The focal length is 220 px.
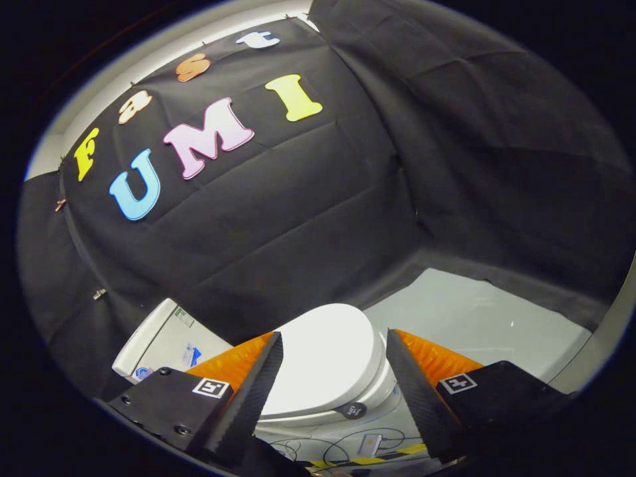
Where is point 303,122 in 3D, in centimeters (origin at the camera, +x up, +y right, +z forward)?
(54.9, -7.1, 77.4)

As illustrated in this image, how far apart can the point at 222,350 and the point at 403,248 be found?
2.961ft

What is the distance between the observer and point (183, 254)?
0.808 metres

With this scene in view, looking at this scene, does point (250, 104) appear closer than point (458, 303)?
No

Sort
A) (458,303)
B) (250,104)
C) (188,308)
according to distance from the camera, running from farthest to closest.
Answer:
(188,308)
(250,104)
(458,303)

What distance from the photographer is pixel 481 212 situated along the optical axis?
0.626 metres

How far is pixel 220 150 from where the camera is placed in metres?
0.751

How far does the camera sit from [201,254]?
82.2 centimetres

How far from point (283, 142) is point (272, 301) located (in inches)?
30.65

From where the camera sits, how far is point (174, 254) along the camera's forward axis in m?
0.800

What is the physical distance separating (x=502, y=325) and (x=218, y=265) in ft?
3.557

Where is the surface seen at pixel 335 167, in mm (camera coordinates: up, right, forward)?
(329, 67, 837)

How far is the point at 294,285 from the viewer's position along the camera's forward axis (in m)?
0.923

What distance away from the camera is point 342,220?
0.894 metres

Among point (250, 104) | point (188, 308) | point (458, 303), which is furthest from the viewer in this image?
point (188, 308)

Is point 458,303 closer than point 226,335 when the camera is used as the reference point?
Yes

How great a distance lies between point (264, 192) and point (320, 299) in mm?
592

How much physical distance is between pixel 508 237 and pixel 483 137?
0.406m

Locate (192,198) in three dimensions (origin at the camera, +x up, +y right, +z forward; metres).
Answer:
(0.190, -0.514, 0.769)

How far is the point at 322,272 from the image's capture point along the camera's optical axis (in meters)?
0.932

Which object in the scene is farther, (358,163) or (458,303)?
(358,163)

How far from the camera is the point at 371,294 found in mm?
976

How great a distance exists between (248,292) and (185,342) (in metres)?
0.478
